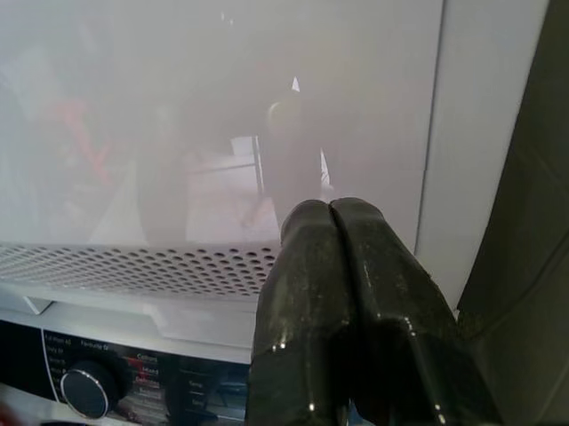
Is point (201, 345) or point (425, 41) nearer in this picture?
point (425, 41)

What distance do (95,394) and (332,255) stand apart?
31.1 cm

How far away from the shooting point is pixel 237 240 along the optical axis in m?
0.169

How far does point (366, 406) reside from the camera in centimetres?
6.3

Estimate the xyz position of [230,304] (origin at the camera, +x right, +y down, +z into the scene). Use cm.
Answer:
(-3.4, 6.0, 22.6)

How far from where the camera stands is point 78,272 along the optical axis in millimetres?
219

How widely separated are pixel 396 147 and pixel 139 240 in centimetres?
13.3

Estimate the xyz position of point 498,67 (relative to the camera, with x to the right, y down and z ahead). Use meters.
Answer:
(0.061, -0.041, 0.102)

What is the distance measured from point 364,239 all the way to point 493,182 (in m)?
0.085

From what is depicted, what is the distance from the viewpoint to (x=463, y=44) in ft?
0.324

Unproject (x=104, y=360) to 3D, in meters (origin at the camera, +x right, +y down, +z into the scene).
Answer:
(-0.148, 0.125, 0.295)

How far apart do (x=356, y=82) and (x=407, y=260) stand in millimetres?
61

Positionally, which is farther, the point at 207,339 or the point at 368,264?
the point at 207,339

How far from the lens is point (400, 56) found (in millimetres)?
101

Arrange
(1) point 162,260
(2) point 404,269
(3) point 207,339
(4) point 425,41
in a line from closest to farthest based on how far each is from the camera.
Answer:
1. (2) point 404,269
2. (4) point 425,41
3. (1) point 162,260
4. (3) point 207,339

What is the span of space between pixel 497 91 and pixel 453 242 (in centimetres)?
6.4

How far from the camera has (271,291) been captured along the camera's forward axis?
62 millimetres

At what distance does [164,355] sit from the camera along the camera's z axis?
0.276 meters

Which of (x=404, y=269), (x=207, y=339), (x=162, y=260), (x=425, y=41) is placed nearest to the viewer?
(x=404, y=269)

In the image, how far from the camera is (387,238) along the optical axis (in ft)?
0.227

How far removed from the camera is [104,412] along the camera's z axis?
0.291 m

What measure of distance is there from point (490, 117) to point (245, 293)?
0.497 feet
